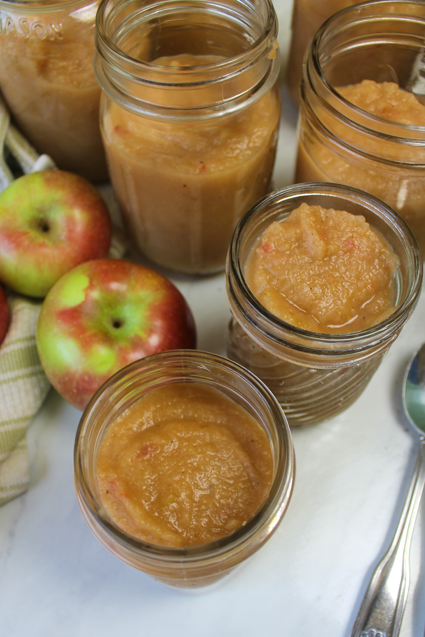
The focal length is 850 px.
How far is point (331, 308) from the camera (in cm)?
32.6
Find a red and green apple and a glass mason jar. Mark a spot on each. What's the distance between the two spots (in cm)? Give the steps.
Red and green apple: pixel (107, 325), depth ≈ 37.4 cm
Glass mason jar: pixel (202, 554), depth ≈ 28.5 cm
Offset across the image ≈ 8.7 cm
Depth offset = 37.4 - 28.5 = 8.9 cm
Total distance = sqrt(offset across the image^2 + depth offset^2) = sqrt(8.7^2 + 8.9^2) = 12.4 cm
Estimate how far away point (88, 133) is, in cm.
42.7
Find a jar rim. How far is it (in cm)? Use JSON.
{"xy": [227, 541], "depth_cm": 28.6}
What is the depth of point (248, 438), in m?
0.330
